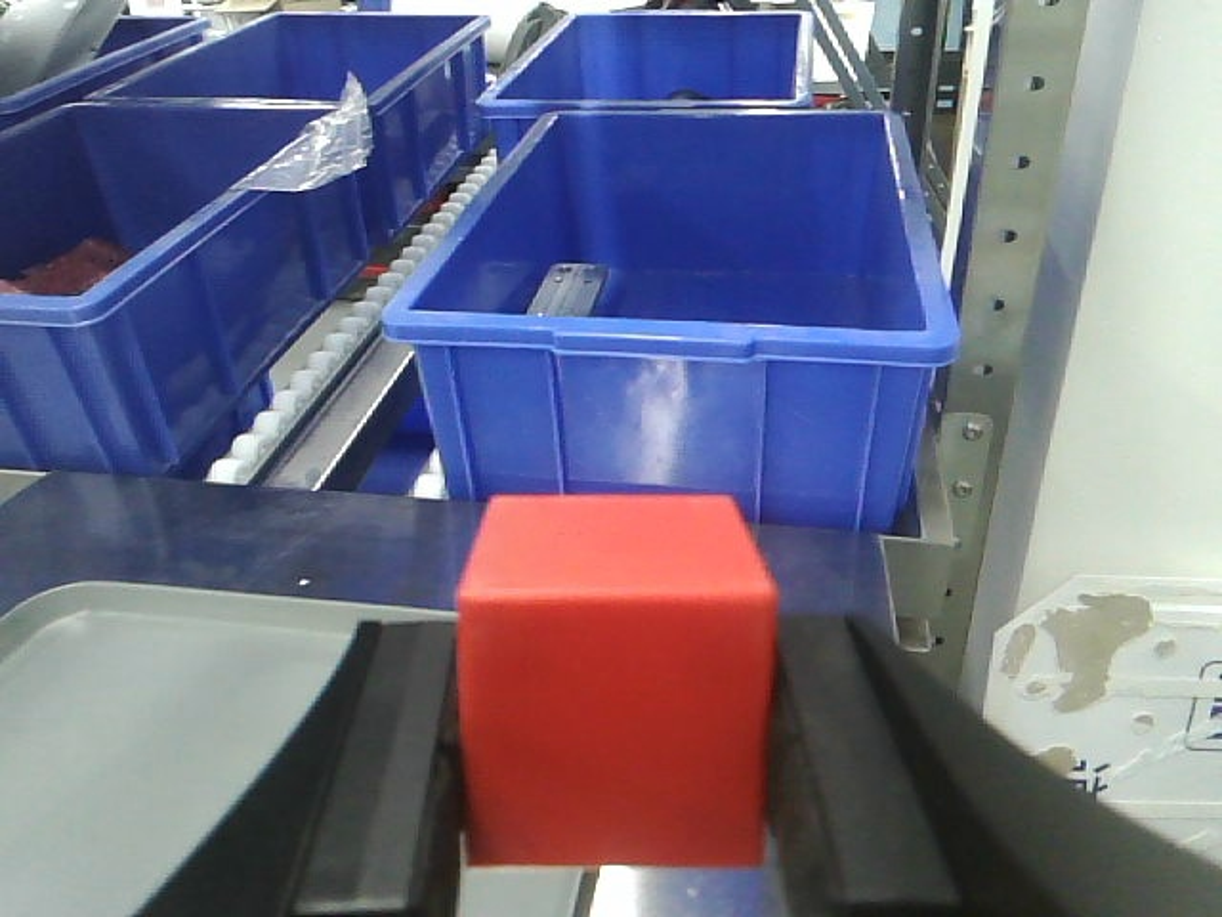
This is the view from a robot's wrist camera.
Give me the depth of the empty blue bin. No need to be exact. 22 in
Let me check the distance from the grey tray to the empty blue bin. No need to be exact. 13 in
Quick one: is the red block under 0.7 in wide? (yes/no) no
Which sits further from the lens, the red block or the grey tray? the grey tray
